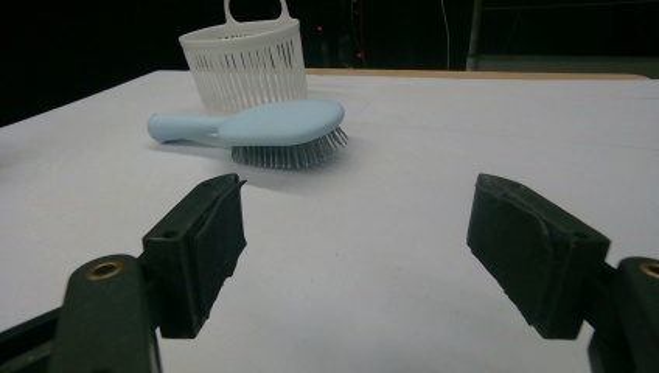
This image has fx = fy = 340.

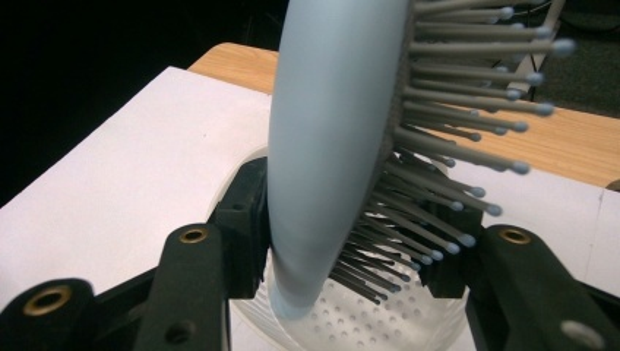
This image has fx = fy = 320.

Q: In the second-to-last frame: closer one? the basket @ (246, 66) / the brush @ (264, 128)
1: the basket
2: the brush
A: 2
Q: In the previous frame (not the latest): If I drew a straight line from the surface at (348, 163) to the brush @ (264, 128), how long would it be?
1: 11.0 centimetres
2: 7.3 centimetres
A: 2
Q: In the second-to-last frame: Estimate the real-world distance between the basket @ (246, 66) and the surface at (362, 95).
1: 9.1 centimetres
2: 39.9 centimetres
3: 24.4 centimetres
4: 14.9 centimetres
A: 4
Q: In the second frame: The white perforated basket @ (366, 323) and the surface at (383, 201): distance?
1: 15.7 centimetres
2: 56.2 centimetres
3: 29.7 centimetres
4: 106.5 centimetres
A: 1
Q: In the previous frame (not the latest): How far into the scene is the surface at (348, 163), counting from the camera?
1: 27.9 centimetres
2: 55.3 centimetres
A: 1
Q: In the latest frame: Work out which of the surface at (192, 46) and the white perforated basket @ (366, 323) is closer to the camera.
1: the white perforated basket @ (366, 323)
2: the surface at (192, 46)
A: 1
